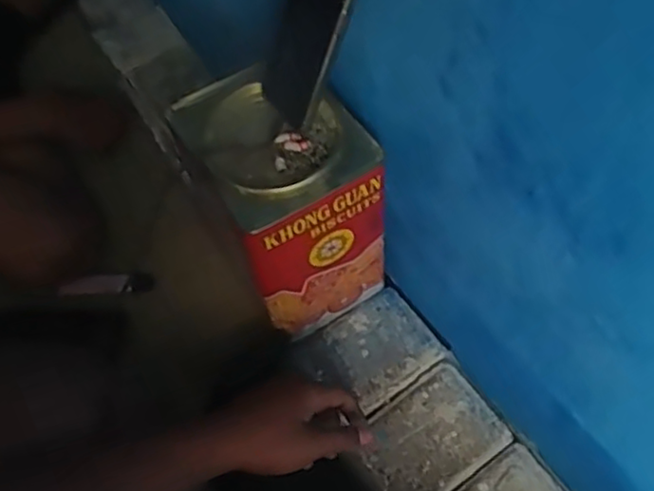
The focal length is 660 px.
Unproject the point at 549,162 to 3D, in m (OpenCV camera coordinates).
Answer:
(0.134, -0.050, 0.397)

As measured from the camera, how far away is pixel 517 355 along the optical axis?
0.59m

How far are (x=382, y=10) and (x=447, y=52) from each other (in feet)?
0.24

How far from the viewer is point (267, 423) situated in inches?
21.33

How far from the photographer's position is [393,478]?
653mm

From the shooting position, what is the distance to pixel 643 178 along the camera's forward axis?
0.34 metres

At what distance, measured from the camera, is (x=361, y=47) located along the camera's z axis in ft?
1.64

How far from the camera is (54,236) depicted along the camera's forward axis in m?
0.85

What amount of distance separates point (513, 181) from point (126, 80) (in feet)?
2.36

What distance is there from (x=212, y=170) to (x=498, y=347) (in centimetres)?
30.7

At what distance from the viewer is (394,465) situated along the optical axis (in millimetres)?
659

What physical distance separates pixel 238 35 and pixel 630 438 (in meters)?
0.86

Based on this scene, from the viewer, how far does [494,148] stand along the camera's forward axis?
0.44 m

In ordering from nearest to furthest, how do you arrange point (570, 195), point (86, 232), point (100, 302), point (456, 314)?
point (570, 195), point (456, 314), point (100, 302), point (86, 232)

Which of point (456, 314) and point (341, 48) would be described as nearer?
point (341, 48)

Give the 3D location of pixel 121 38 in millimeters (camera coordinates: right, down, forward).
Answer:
(-318, -321, 1030)

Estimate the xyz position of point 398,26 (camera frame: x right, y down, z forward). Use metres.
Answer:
(0.050, -0.154, 0.463)

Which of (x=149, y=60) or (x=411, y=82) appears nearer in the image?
(x=411, y=82)

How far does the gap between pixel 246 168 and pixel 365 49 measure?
0.500ft

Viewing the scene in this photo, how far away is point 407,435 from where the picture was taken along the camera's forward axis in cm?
67.2

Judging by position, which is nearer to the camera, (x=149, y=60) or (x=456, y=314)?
(x=456, y=314)

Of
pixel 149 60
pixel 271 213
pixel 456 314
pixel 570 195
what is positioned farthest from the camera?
pixel 149 60

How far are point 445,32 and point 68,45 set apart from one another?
2.344ft
